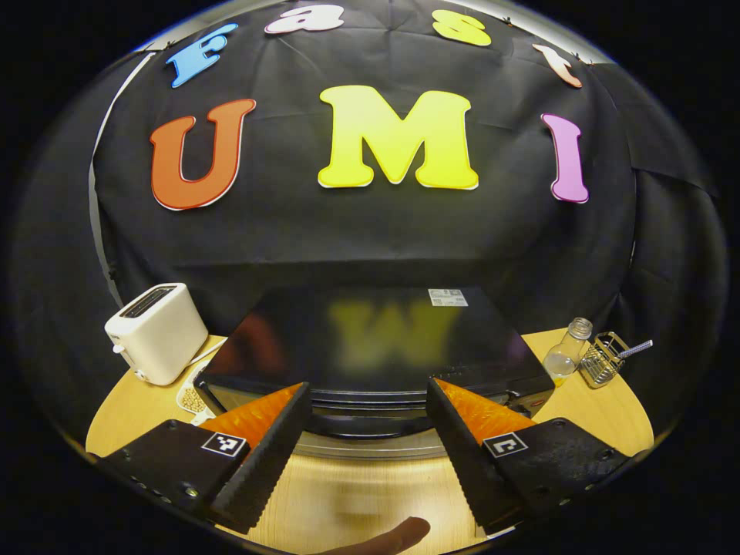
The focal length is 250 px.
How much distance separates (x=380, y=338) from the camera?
0.22 meters

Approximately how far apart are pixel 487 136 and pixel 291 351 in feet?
1.84

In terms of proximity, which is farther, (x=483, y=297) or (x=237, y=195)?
(x=237, y=195)

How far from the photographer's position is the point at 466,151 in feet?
1.34

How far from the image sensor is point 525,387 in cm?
14.4

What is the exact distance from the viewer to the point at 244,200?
1.405 feet

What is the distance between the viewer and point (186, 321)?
1.314 ft

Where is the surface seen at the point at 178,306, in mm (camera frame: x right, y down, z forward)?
(-382, 62, 378)

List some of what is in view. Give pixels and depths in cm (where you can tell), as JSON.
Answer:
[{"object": "wooden table", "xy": [361, 493]}, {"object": "glass bottle", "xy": [565, 353]}, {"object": "wire basket", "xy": [603, 358]}, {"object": "black electric oven", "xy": [376, 347], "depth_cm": 20.4}, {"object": "white toaster", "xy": [156, 331]}, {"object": "curved handle", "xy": [364, 422], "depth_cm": 15.1}]

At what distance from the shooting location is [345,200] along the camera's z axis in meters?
0.44

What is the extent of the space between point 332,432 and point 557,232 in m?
0.63

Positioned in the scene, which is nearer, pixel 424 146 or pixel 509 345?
pixel 509 345

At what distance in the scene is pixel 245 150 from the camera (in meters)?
0.39

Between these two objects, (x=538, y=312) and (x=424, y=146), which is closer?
(x=424, y=146)

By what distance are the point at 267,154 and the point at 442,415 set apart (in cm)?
52.4

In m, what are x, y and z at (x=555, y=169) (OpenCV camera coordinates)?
(0.429, -0.292, 0.398)

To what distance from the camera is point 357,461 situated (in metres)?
0.23

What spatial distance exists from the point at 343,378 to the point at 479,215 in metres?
0.44
